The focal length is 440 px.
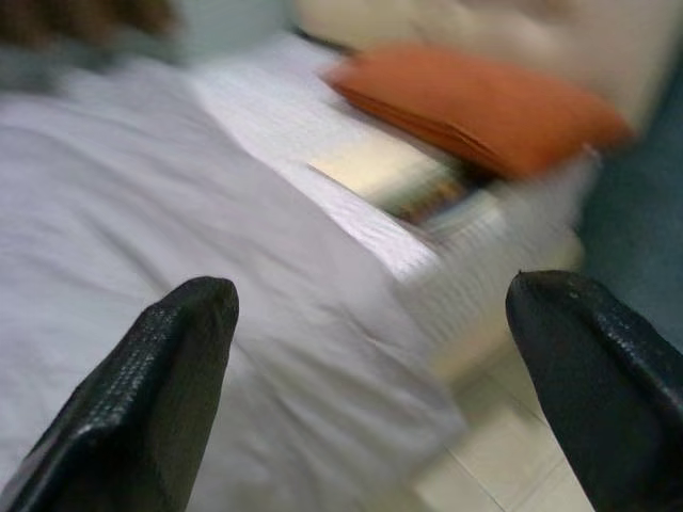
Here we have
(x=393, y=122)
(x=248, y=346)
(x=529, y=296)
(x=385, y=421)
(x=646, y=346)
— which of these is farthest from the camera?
(x=393, y=122)

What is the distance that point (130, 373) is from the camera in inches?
2.44

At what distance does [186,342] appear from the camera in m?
0.072

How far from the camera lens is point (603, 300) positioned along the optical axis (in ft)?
0.246

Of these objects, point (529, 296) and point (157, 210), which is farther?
point (157, 210)

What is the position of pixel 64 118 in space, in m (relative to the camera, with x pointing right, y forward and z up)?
(-0.569, 0.869, 0.280)

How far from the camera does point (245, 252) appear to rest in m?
0.537

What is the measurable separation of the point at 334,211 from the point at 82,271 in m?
0.327

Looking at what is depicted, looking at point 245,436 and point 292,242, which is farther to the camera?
point 292,242

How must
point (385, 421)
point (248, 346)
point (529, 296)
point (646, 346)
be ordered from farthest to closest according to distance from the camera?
1. point (385, 421)
2. point (248, 346)
3. point (529, 296)
4. point (646, 346)

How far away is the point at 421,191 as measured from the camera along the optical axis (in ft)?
2.078

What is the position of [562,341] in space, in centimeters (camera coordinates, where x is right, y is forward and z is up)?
(4.0, 7.9, -1.6)

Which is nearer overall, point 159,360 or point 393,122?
point 159,360

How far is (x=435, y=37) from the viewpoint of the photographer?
88.0 cm

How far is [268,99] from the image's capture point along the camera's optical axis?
0.938 meters

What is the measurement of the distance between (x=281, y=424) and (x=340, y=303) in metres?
0.156

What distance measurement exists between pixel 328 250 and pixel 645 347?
494mm

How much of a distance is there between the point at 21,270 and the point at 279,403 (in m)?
0.364

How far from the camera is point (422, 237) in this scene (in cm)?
56.4

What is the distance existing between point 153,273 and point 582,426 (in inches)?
17.68

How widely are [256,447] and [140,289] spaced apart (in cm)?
21.8

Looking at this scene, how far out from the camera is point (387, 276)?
529mm

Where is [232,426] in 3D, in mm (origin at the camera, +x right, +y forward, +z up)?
(-117, 450, -178)
